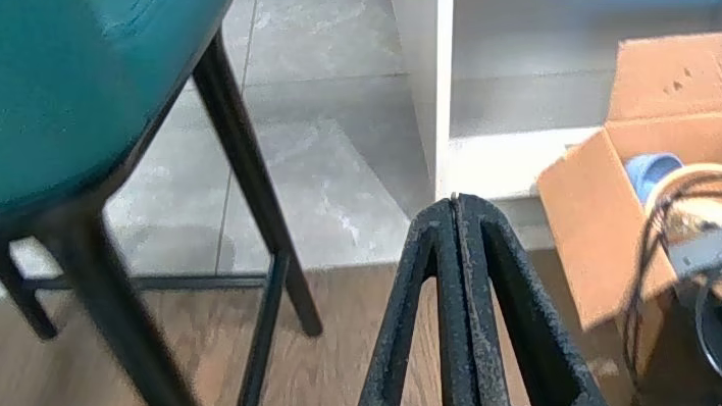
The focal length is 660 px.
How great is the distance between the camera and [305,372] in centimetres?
89.2

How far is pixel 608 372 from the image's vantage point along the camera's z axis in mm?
843

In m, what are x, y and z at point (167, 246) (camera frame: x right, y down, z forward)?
(-0.312, 0.073, 1.099)

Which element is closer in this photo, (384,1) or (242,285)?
(242,285)

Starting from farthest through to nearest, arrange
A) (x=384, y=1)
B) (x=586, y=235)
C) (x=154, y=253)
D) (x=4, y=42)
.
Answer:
(x=384, y=1) → (x=154, y=253) → (x=586, y=235) → (x=4, y=42)

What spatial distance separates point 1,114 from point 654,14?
1.133m

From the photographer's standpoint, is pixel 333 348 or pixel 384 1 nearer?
pixel 333 348

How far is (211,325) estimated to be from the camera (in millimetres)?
966

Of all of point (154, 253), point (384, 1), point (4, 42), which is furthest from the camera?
point (384, 1)

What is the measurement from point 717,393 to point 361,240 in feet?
2.061

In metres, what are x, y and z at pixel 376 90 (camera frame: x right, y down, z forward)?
(0.039, -0.237, 1.414)

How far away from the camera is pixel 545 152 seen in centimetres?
105.4

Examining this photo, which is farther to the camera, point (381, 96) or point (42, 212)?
point (381, 96)

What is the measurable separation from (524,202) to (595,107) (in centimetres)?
24.2

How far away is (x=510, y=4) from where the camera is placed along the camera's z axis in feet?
3.851

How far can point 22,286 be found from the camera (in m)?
0.880

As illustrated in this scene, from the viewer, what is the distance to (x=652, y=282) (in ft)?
2.260

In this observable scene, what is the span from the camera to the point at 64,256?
16.15 inches

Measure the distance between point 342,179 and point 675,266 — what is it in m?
0.622

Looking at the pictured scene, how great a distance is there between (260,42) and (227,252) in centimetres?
72.7

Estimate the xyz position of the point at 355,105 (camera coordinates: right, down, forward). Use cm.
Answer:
(-0.6, -19.8, 137.1)

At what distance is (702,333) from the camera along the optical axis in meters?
0.533
